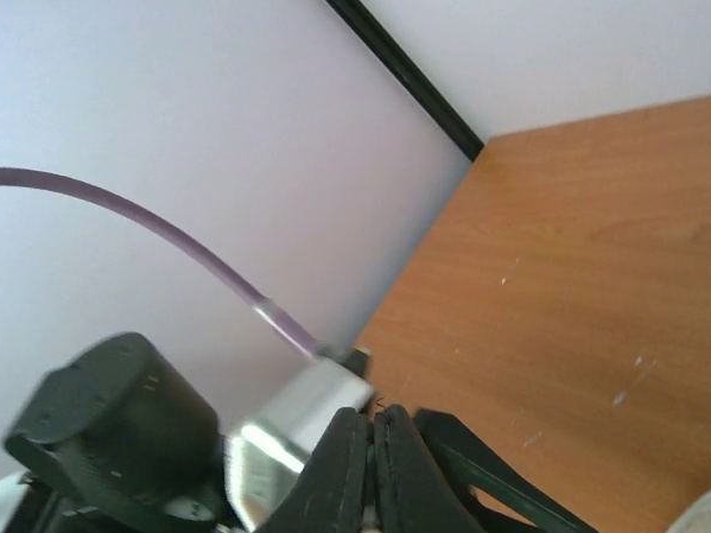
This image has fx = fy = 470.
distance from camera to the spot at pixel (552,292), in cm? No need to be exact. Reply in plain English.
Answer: The z-distance from the camera to the spot at pixel (552,292) is 52 cm.
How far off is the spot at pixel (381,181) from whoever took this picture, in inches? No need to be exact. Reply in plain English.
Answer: The distance from the camera to the spot at pixel (381,181) is 32 in.
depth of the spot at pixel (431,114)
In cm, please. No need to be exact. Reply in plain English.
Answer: The distance between the lens and the spot at pixel (431,114) is 84 cm.
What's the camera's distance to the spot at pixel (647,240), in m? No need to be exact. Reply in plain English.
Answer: The z-distance from the camera to the spot at pixel (647,240) is 0.47 m.
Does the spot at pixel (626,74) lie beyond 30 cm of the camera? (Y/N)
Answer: Y
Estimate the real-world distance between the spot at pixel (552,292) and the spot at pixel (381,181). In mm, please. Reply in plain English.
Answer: The Euclidean distance from the spot at pixel (552,292) to the spot at pixel (381,181) measures 389 mm.
